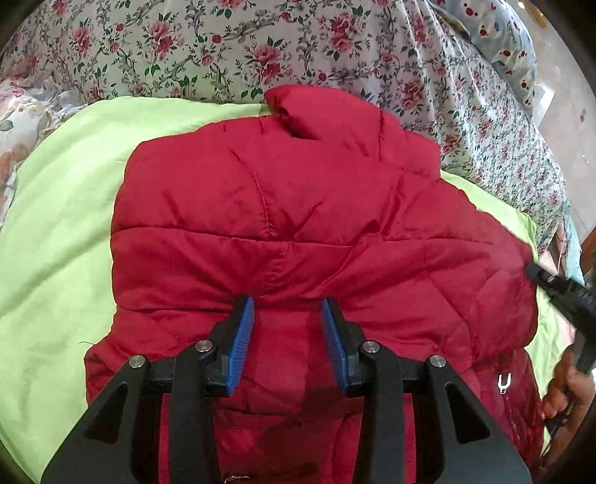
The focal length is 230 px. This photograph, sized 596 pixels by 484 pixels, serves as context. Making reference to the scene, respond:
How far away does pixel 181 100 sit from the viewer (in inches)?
9.20

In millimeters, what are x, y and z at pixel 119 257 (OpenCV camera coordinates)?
(-94, 8, 104)

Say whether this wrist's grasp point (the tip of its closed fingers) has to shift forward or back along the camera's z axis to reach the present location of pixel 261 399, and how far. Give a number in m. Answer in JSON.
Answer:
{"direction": "back", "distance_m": 0.033}

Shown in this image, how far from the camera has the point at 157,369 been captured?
0.064 m

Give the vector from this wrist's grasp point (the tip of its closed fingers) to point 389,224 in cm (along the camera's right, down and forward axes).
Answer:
(6.4, -4.7, 0.4)

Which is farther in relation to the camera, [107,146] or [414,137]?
[414,137]

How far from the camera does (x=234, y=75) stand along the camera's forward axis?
0.754 feet

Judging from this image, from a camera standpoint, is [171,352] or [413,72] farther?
[413,72]

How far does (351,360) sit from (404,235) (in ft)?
0.304

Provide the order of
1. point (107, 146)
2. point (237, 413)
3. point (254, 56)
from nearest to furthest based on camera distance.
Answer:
point (237, 413)
point (107, 146)
point (254, 56)

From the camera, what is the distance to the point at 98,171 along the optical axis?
0.164 meters

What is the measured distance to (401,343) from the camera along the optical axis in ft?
0.374

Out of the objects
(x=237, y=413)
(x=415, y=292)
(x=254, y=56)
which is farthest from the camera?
(x=254, y=56)

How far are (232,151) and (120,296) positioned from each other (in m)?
0.115

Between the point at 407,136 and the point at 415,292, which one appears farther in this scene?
the point at 407,136

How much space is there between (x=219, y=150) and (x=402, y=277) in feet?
0.466

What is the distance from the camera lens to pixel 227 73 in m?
0.227

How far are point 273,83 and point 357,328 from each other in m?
0.298

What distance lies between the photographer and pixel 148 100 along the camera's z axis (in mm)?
216

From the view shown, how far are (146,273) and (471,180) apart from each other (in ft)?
1.969

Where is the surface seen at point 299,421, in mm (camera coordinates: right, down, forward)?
(6, 96, 96)

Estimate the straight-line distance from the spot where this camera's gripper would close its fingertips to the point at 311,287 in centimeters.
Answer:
2.0

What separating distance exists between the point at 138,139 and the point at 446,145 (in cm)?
49.3

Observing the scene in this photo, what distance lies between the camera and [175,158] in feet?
0.427

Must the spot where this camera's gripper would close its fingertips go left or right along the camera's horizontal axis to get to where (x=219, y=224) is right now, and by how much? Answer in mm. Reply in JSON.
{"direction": "left", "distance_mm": 35}

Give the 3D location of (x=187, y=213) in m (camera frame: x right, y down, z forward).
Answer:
(-0.053, -0.016, 0.112)

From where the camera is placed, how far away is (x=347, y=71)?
23.6 centimetres
